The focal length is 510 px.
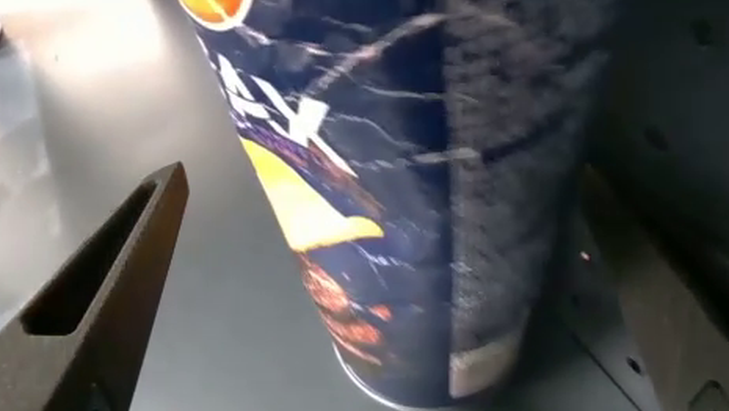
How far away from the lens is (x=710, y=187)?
0.096 metres

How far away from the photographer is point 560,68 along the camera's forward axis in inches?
2.47

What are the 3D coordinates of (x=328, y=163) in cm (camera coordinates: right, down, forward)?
(-0.6, -0.6, 7.8)

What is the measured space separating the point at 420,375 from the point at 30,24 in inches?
14.99

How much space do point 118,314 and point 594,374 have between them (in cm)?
14.7

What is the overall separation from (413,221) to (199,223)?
0.556 feet

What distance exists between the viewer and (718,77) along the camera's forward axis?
84 mm

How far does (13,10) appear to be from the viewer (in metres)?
0.377

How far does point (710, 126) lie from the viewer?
0.090 m

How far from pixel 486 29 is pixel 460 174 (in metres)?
0.024

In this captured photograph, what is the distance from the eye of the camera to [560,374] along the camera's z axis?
170mm

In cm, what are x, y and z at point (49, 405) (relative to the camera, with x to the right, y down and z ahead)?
(-4.1, 2.6, 6.6)

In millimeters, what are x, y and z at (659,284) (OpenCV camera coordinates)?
(53, 14, 93)

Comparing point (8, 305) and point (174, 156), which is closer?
point (8, 305)

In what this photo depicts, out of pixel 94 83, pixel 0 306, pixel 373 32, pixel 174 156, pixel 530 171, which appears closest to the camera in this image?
pixel 373 32

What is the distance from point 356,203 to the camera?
8.4 cm

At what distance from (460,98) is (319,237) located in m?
0.050

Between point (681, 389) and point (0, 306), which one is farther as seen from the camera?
point (0, 306)

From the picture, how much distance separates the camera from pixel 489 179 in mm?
75

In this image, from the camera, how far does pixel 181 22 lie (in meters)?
0.328

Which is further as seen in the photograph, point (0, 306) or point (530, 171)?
point (0, 306)

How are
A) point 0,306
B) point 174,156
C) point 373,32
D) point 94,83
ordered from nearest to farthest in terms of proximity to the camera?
point 373,32 → point 0,306 → point 174,156 → point 94,83
